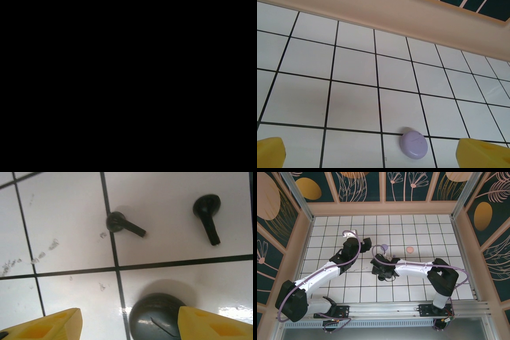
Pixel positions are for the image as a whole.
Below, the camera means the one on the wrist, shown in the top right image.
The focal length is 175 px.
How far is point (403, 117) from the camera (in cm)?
34.5
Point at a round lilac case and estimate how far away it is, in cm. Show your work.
Position in the image: (414, 143)
Edges: (407, 132), (420, 158)
Apparent span = √((420 - 407)² + (158 - 132)²) = 29 px
True span ≈ 4.7 cm
Depth = focal length · true span / apparent span = 175 · 4.7 / 29 = 28.4 cm
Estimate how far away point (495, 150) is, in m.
0.075
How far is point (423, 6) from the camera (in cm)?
47.4
